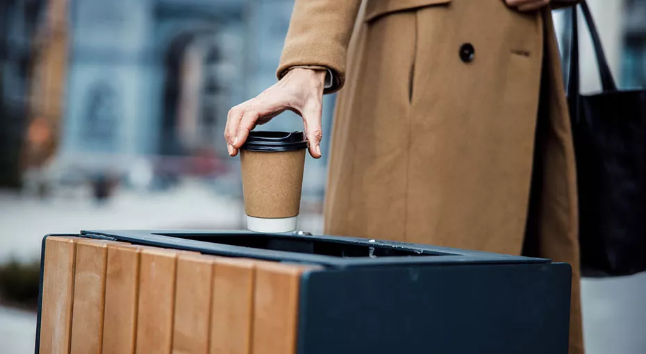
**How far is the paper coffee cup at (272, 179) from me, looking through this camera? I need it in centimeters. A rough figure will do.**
That's 137 centimeters.

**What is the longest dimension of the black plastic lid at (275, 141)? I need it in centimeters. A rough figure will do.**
About 8 centimeters.

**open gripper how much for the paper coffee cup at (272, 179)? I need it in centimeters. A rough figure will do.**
Approximately 8 centimeters.

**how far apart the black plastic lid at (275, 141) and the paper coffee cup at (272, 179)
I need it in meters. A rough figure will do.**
They're about 0.05 meters apart.

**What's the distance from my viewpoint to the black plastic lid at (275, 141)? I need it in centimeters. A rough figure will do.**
It's roughly 136 centimeters from the lens.

